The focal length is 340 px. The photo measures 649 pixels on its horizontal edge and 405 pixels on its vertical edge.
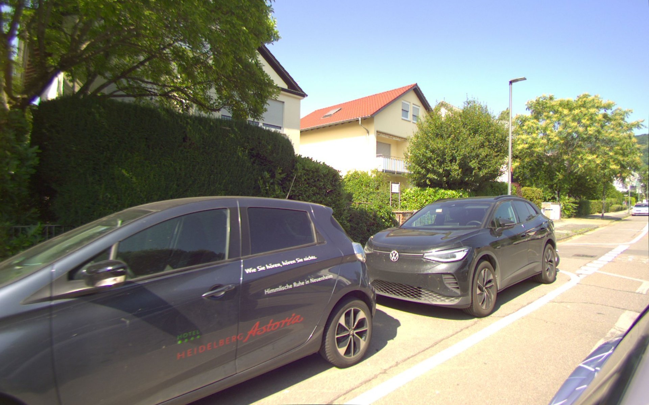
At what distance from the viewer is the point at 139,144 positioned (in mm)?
6204

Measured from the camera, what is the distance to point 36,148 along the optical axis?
597 cm

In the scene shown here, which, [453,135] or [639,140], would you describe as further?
[639,140]

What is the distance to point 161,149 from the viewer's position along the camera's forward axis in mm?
6492

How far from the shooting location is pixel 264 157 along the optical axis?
7.87 metres

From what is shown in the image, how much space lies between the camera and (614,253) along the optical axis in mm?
9533

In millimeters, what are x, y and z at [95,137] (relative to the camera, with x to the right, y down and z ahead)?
(-3877, -1021, 5782)

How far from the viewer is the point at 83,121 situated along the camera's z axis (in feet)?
18.6

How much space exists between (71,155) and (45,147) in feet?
1.53

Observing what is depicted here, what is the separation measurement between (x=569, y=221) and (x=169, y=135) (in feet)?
85.5

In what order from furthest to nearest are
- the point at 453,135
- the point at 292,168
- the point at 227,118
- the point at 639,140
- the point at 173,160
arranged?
1. the point at 639,140
2. the point at 453,135
3. the point at 292,168
4. the point at 227,118
5. the point at 173,160

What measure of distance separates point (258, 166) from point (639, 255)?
10421 mm

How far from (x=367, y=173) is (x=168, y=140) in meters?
17.0

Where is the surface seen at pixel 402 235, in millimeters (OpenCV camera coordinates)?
(1249, 537, 5105)

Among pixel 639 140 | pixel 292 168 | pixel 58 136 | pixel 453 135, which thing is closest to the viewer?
pixel 58 136

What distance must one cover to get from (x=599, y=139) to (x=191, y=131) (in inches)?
1415

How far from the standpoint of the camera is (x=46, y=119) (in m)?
5.57

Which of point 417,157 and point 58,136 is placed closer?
point 58,136

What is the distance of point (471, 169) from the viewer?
15.3 meters

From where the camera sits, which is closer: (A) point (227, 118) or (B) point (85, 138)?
(B) point (85, 138)

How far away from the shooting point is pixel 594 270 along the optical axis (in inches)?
285

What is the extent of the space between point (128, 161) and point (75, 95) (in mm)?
1389

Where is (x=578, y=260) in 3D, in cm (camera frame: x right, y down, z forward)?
(650, 150, 844)
